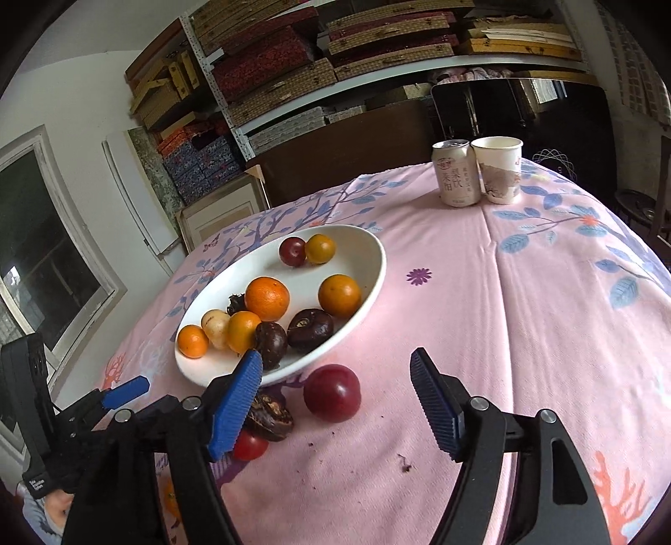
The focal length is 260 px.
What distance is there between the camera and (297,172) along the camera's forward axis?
111.5 cm

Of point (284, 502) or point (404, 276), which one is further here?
point (404, 276)

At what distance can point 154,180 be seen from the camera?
1192 millimetres

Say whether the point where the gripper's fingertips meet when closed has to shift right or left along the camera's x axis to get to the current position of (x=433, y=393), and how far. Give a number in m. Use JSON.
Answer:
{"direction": "right", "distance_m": 0.034}

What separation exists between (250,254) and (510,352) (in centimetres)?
34.7

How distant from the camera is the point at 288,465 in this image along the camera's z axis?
0.147 metres

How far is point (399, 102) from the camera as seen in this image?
86.0 cm

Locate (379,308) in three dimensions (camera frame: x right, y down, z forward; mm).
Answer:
(39, 21, 237)

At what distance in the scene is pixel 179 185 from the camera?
52.09 inches

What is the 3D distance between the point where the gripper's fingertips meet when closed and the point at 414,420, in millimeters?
71

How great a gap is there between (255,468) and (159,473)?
0.410 ft

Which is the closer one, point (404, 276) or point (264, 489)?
point (264, 489)

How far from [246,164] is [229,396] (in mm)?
1314

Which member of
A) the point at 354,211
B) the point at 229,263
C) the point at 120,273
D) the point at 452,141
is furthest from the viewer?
the point at 120,273

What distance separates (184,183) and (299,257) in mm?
1464

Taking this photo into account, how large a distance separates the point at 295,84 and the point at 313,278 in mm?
1040

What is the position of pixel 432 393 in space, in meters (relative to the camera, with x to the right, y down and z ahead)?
(0.035, 0.039, 0.085)

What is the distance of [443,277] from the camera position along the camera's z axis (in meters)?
0.235

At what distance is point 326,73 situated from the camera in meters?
0.820

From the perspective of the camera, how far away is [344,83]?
2.779 ft

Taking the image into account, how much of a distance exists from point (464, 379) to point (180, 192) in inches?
69.14

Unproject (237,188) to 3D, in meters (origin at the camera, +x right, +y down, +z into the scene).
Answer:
(-0.500, -0.488, 1.159)

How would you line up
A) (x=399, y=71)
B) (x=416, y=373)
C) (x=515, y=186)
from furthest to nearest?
1. (x=399, y=71)
2. (x=515, y=186)
3. (x=416, y=373)

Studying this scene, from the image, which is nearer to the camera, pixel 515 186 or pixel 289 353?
pixel 289 353

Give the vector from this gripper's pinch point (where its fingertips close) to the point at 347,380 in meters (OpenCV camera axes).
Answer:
(0.005, 0.024, 0.027)

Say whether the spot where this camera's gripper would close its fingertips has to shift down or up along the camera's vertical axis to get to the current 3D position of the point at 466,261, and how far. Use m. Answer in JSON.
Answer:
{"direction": "up", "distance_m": 0.061}

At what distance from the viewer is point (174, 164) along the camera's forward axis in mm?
1240
